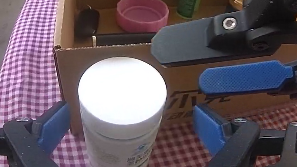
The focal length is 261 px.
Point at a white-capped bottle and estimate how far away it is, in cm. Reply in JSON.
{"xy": [120, 100], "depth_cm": 13.7}
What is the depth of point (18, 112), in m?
0.233
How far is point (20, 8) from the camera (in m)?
1.143
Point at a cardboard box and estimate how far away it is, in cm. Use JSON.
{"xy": [252, 103], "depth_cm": 23.8}
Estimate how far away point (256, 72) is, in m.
0.128
